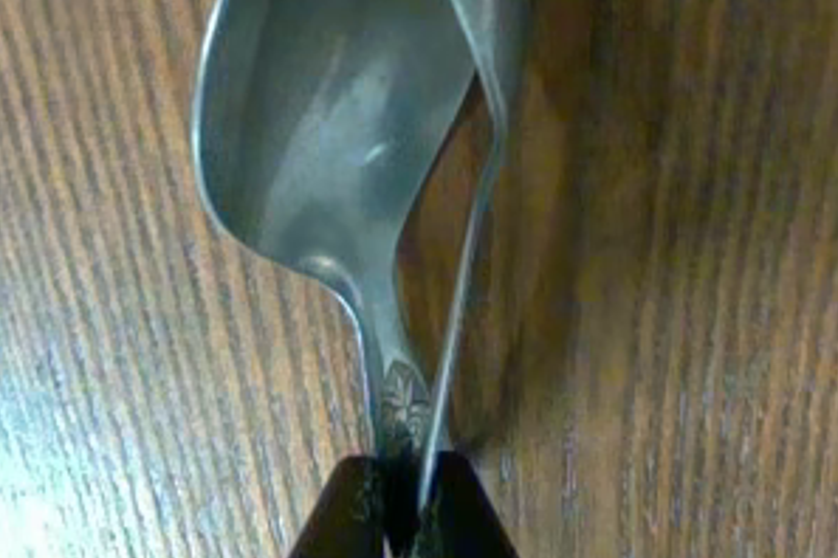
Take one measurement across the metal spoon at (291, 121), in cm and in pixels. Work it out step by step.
Actual size ≈ 2.3 cm
Edge pixels: (197, 109), (440, 140)
Size in the image = sqrt((440 - 197)^2 + (140 - 109)^2) = 245 px
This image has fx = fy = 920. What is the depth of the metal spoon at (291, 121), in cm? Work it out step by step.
Depth = focal length * actual size / size in the image = 920 * 2.3 / 245 = 8.6 cm
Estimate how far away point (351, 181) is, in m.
0.090
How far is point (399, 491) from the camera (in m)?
0.099
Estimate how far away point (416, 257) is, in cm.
9.4
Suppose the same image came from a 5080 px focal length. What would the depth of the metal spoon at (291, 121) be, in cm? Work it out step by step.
Depth = focal length * actual size / size in the image = 5080 * 2.3 / 245 = 47.7 cm
